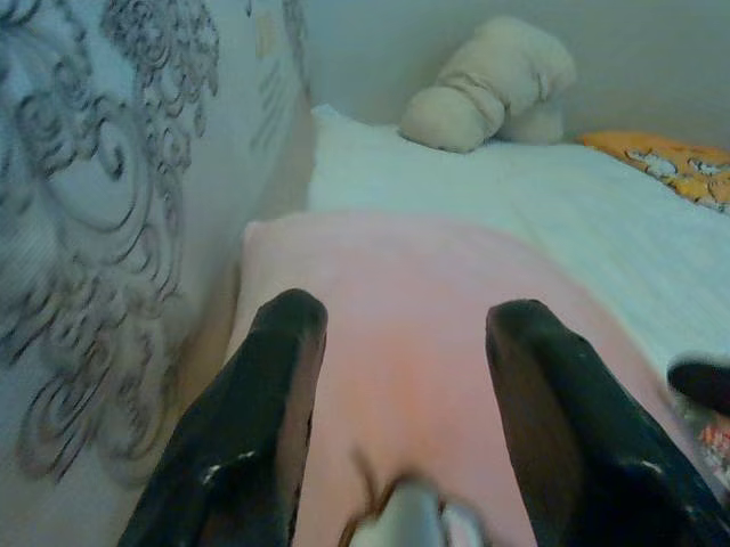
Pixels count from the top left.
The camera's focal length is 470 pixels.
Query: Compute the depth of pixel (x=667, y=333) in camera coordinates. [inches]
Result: I'd say 20.0 in.
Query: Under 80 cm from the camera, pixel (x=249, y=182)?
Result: yes
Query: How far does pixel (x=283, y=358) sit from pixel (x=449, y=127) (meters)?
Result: My estimate is 0.988 m.
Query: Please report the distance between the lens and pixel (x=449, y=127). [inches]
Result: 38.8 in from the camera.
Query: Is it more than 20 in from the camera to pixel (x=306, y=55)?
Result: yes
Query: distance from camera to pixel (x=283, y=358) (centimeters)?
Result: Somewhere near 7.2 cm.
